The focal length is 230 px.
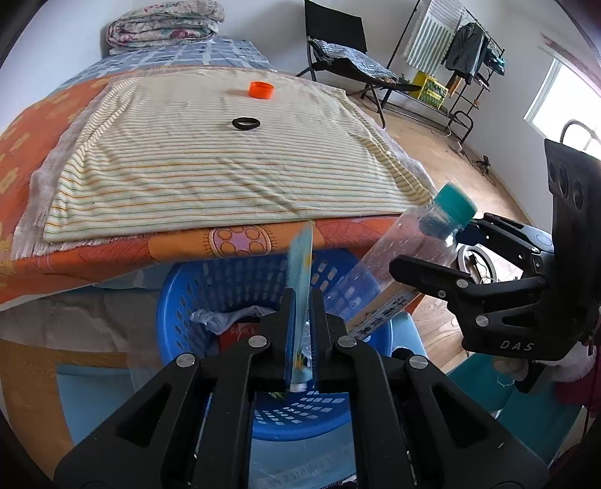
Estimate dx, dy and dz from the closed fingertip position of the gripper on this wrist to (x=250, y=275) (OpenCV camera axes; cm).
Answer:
(-8.0, 2.5, 22.4)

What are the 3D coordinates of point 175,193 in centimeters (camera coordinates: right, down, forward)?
(-12.0, -4.2, 19.6)

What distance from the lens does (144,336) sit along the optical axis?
0.353 m

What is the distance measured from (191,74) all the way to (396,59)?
76.27 inches

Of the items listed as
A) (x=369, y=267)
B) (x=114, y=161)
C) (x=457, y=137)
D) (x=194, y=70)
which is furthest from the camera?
(x=457, y=137)

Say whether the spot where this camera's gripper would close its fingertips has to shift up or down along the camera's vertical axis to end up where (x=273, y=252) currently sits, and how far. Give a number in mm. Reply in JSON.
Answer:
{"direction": "up", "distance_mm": 21}

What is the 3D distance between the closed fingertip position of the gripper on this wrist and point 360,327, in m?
0.068

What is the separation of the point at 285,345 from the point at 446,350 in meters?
0.718

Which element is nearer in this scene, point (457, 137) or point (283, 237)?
point (283, 237)

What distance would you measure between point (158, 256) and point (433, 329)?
0.702m

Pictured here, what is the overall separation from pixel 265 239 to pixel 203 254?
0.057m

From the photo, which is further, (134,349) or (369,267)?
(134,349)

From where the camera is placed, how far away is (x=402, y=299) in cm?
14.6

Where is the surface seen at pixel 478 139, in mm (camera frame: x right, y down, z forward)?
(2157, -1197, 2021)

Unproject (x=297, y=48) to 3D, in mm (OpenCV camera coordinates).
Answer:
(-31, -1543, 1431)

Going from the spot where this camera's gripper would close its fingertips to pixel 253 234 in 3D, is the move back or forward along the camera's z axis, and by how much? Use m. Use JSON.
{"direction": "forward", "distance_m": 0.071}

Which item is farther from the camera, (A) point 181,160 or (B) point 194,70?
(B) point 194,70

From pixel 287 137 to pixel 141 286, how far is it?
41.0 cm

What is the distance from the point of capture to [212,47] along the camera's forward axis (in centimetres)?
83.2

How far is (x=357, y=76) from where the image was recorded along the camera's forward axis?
988mm

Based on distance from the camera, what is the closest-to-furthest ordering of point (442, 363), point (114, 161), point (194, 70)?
point (114, 161) → point (194, 70) → point (442, 363)

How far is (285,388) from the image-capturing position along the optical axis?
62 mm

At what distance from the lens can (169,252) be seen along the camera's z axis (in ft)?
0.549

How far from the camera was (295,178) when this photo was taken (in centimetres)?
25.9

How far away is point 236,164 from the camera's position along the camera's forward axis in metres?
0.242

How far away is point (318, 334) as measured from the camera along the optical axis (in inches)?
3.10

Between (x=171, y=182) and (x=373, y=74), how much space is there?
4.426 ft
